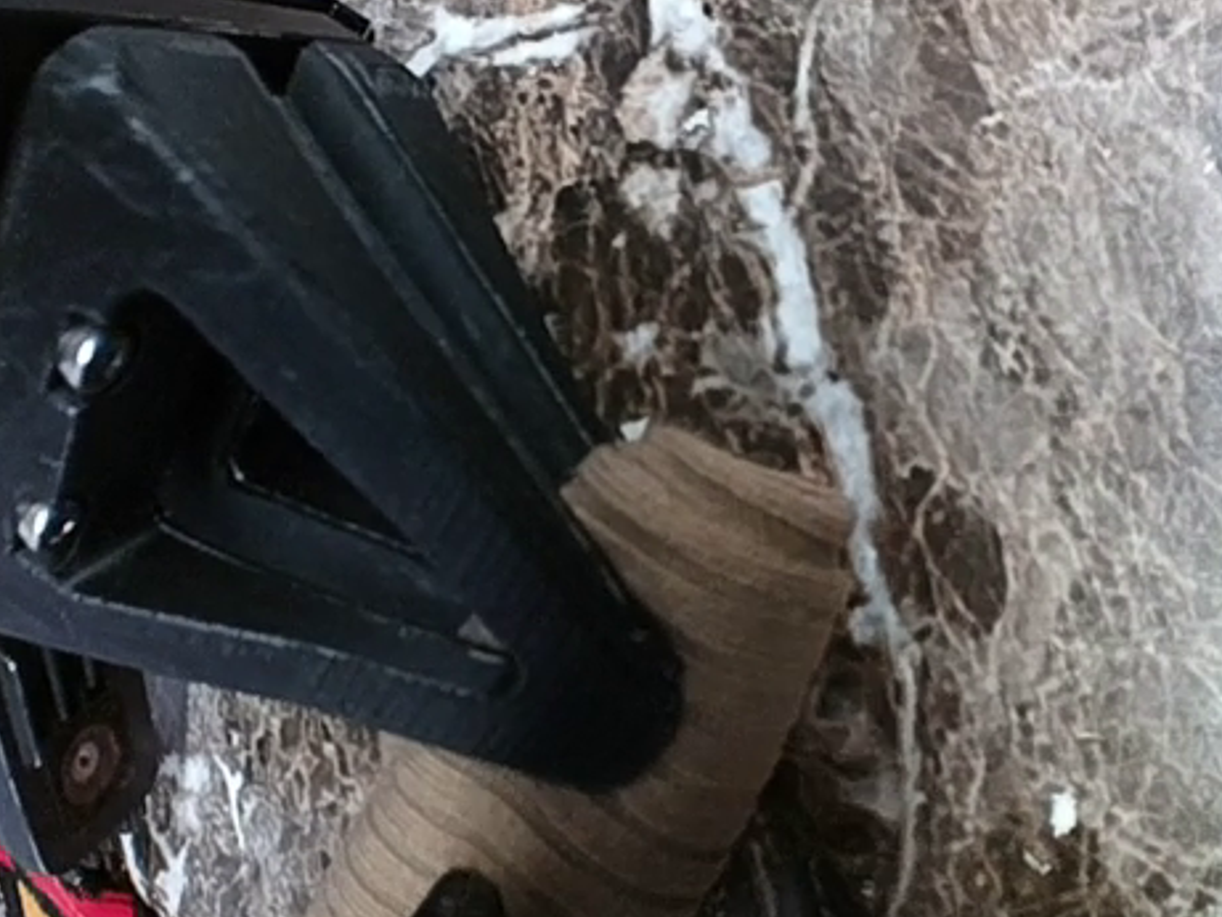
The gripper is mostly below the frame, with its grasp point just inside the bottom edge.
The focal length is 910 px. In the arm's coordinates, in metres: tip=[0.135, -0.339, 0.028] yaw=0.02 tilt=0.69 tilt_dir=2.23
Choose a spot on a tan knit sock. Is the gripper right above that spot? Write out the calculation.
Tan knit sock: pixel (727, 547)
Going straight down, the gripper lands at: (640, 906)
Error right in the image ≈ 0.014 m
Error up in the image ≈ 0.042 m
Image right, in the arm's axes = (cos(yaw), sin(yaw)) = (cos(0.02), sin(0.02)) = (1.000, 0.020)
Image up, in the arm's axes = (-sin(yaw), cos(yaw)) = (-0.020, 1.000)
Move = error right * image right + error up * image up = 0.014 * (1.000, 0.020) + 0.042 * (-0.020, 1.000) = (0.013, 0.042) m
New position = tip + move = (0.135, -0.339) + (0.013, 0.042) = (0.148, -0.297) m
Length of the move = sqrt(0.013^2 + 0.042^2) = 0.044 m
Lined up (within 0.02 m)? 0.044 >= 0.02, so no
